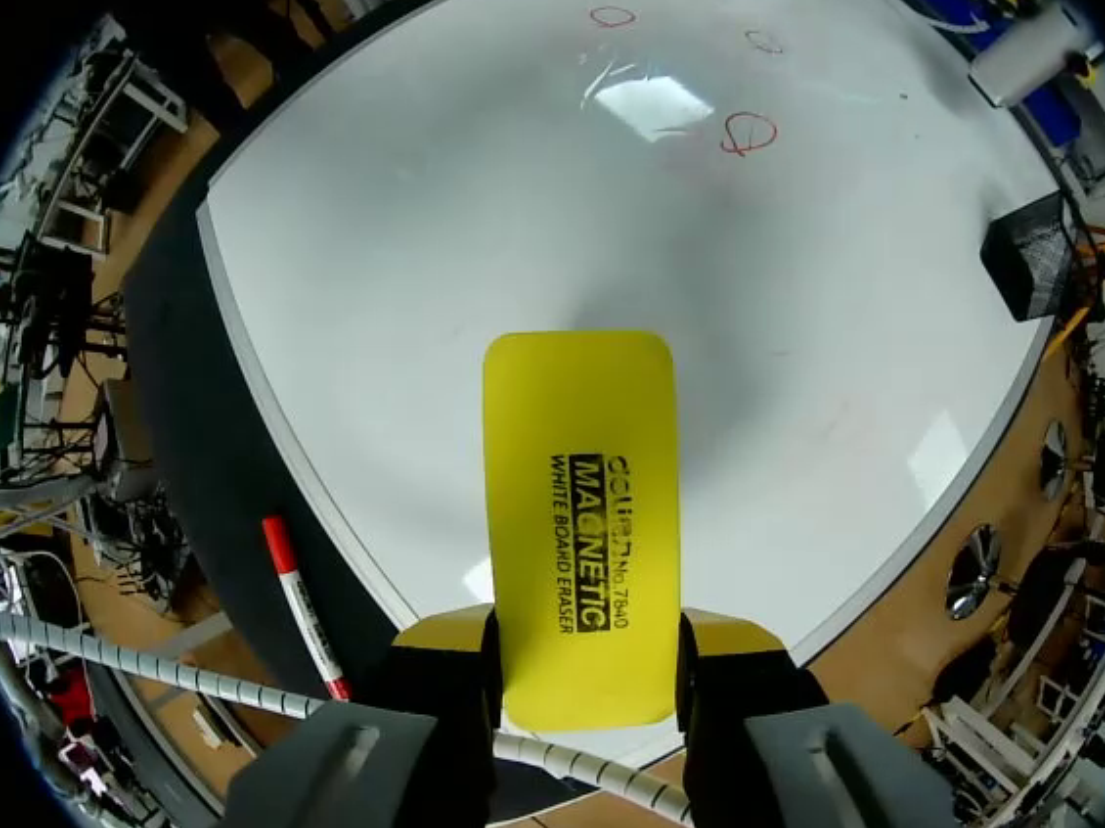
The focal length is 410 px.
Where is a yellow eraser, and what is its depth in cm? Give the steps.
Location: (581, 429)
Opposite edges: (490, 533), (678, 527)
Span in the image = sqrt((678 - 490)^2 + (533 - 527)^2) = 188 px
Actual span: about 4.3 cm
Depth = focal length * actual span / span in the image = 410 * 4.3 / 188 = 9.4 cm
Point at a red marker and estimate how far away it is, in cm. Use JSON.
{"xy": [276, 533], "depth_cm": 20.1}
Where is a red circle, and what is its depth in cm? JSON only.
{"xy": [732, 149], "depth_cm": 19.5}
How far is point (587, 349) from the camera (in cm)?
9.8
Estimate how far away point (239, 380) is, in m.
0.205
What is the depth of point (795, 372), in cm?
19.8
